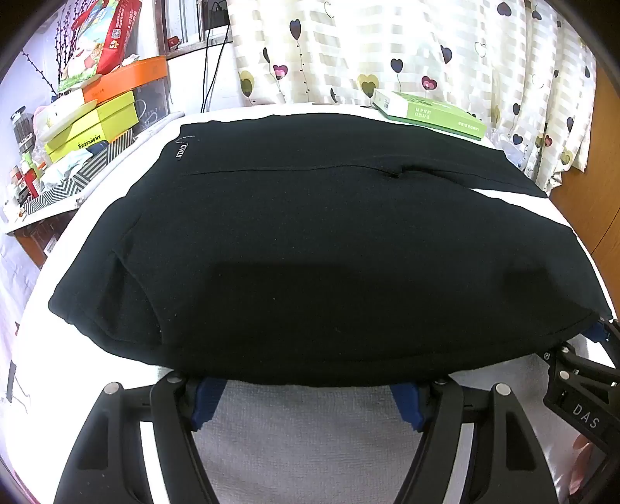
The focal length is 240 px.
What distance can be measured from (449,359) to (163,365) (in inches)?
5.32

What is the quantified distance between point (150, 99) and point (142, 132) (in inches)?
4.63

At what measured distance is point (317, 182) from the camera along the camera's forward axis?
7.46 inches

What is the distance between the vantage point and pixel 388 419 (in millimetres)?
91

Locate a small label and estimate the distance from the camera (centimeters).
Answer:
(181,150), 23.5 centimeters

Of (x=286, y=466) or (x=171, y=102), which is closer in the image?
(x=286, y=466)

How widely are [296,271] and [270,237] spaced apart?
0.104ft

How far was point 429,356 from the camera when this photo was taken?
0.095 metres

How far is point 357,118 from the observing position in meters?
0.311

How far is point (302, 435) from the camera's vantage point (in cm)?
8.8

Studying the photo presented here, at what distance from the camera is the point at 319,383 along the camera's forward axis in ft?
0.304

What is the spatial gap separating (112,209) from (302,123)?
0.255 m

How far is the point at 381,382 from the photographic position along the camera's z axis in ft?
0.288

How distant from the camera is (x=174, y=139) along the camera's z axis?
25.4 centimetres

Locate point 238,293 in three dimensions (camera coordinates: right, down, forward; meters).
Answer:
(-0.034, 0.013, 0.119)

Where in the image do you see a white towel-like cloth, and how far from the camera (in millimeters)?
[302, 434], 88 millimeters

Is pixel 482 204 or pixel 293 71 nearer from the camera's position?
pixel 482 204

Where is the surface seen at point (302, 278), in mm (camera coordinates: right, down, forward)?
(-1, 6, 128)

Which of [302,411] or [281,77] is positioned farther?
[281,77]
